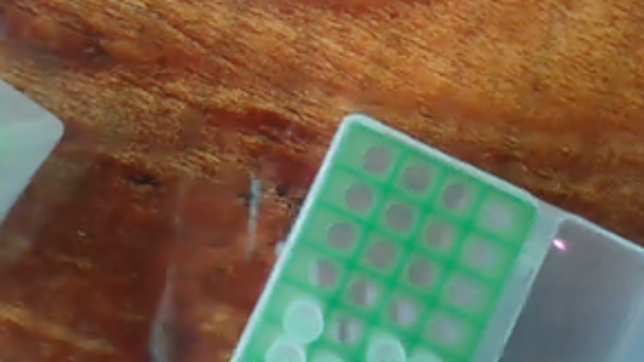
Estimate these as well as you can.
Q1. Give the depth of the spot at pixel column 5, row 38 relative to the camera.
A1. 0.52 meters

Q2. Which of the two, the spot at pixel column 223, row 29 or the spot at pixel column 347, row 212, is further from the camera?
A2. The spot at pixel column 223, row 29

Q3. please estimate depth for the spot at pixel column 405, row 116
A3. 0.53 meters

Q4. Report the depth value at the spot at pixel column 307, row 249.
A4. 0.40 meters

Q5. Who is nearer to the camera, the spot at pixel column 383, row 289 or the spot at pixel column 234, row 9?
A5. The spot at pixel column 383, row 289

